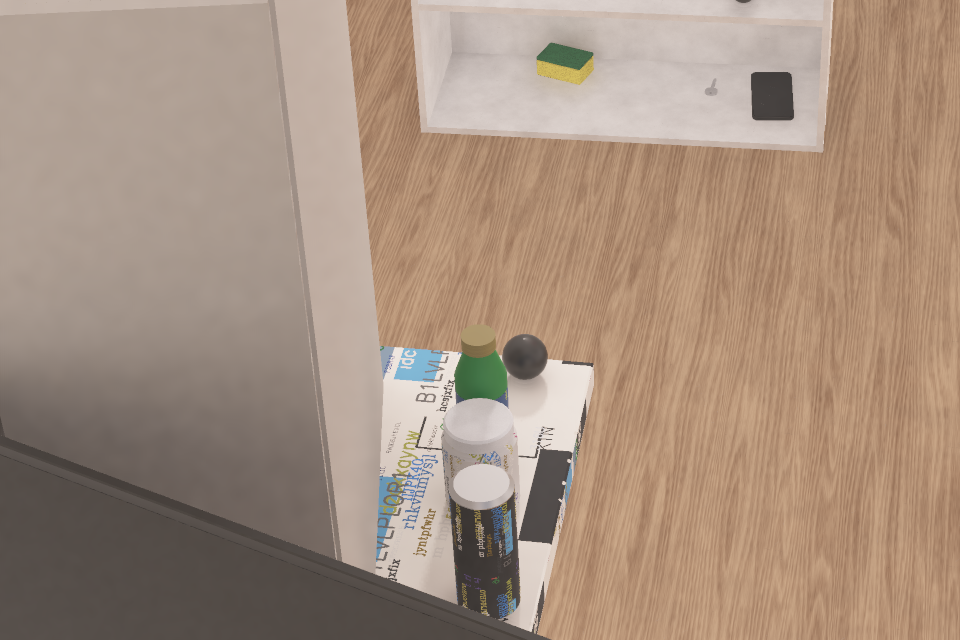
Work out how far the can @ (485, 540) is from the ball @ (525, 356).
0.31 metres
From where the camera sits, does point (1, 346) lie nearer than the ball @ (525, 356)? Answer yes or no.
Yes
Give me the depth of the can @ (485, 540).
1.79 metres
I need to know which is nearer the camera, point (560, 347) or point (347, 33).
Point (347, 33)
Would you say point (698, 20) is behind point (372, 292), depth-wise, from the camera's view? Answer yes or no.
Yes
